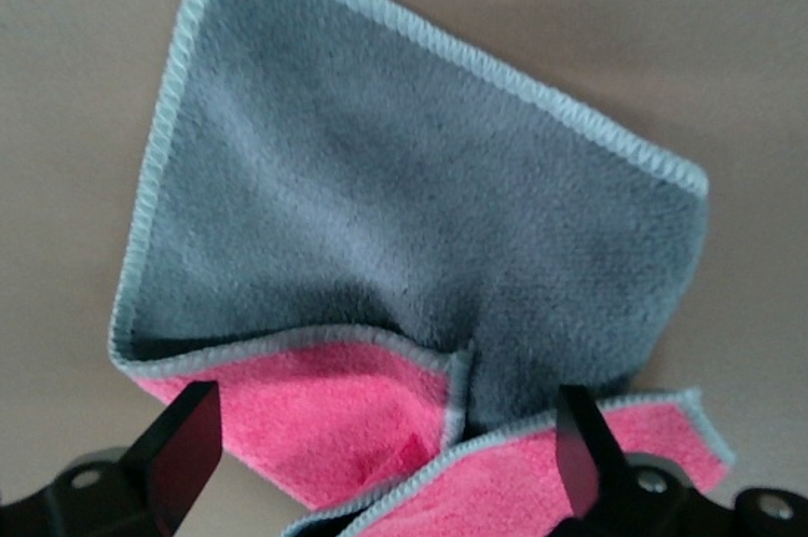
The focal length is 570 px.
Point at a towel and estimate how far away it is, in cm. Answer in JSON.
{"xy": [350, 168], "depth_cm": 14.9}
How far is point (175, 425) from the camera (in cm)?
12.5
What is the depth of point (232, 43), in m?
0.137
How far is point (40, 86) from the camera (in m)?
0.143
